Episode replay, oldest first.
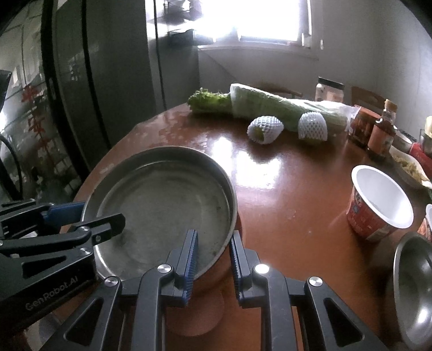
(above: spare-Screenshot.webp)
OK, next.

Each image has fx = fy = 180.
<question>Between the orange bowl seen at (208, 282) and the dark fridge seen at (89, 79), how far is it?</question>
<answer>122.5 cm</answer>
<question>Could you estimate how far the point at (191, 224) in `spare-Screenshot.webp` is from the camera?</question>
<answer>13.8 cm</answer>
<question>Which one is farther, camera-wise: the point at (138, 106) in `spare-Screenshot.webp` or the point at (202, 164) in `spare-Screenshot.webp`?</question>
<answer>the point at (138, 106) in `spare-Screenshot.webp`</answer>
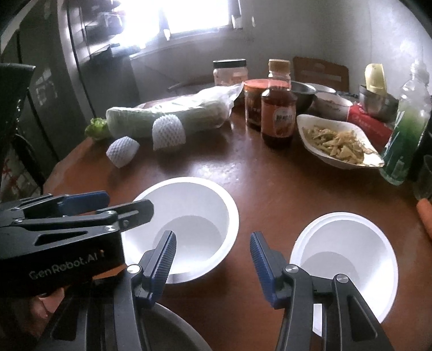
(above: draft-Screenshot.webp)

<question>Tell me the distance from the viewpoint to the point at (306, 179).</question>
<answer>23.3 cm</answer>
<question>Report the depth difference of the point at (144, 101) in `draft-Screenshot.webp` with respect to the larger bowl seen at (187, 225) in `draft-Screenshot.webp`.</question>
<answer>106.5 cm</answer>
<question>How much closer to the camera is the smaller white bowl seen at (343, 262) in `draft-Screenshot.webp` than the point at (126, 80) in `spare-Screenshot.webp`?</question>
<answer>61.0 cm</answer>
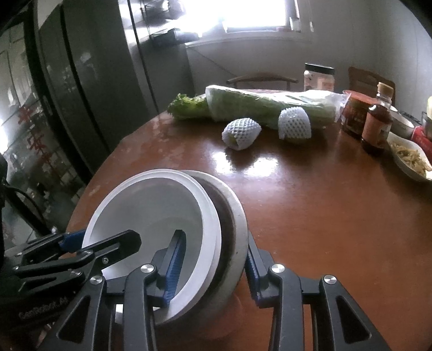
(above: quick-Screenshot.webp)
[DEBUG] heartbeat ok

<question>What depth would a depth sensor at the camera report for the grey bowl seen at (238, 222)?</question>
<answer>10.4 cm</answer>
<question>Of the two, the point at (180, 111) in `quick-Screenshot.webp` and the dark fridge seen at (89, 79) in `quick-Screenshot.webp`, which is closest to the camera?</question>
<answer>the point at (180, 111) in `quick-Screenshot.webp`</answer>
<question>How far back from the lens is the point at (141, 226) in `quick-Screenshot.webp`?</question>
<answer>14.2 cm</answer>
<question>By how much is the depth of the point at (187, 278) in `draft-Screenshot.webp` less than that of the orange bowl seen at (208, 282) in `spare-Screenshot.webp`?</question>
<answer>2.6 cm</answer>
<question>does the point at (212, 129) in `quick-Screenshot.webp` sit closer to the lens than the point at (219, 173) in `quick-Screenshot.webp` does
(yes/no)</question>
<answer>no</answer>
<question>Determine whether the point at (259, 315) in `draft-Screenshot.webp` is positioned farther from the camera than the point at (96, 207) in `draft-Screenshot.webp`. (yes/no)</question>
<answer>no</answer>
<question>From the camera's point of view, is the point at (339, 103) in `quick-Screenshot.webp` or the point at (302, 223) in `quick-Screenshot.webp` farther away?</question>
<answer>the point at (339, 103) in `quick-Screenshot.webp`</answer>
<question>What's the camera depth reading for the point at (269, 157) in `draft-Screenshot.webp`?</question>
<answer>27.9 cm</answer>
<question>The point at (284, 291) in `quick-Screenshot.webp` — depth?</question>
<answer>5.8 cm</answer>
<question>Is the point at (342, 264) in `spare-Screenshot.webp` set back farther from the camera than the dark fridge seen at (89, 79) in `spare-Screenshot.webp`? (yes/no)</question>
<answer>no</answer>
